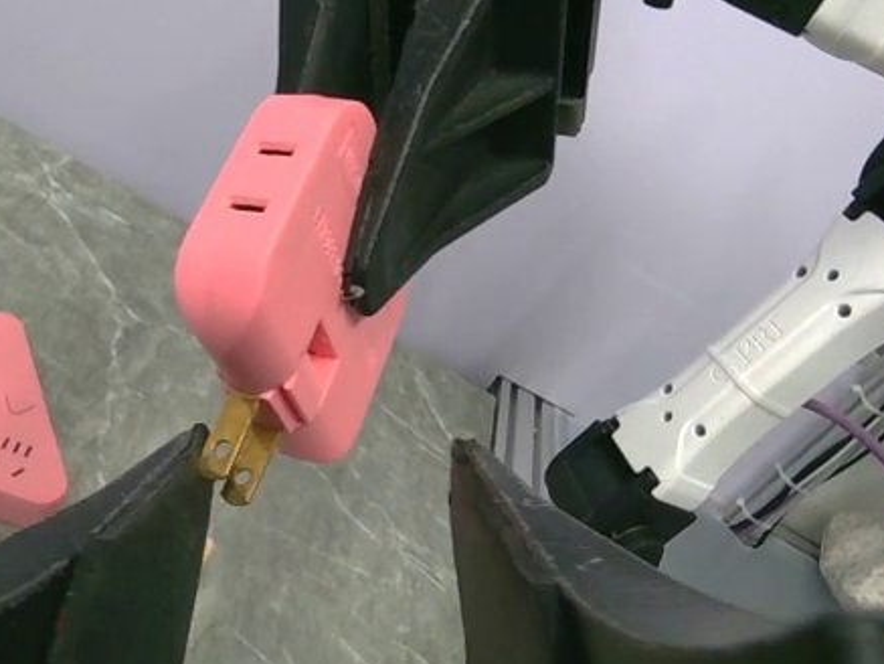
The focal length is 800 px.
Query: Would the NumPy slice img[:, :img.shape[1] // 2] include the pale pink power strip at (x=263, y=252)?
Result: yes
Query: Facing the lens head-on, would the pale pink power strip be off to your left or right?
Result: right
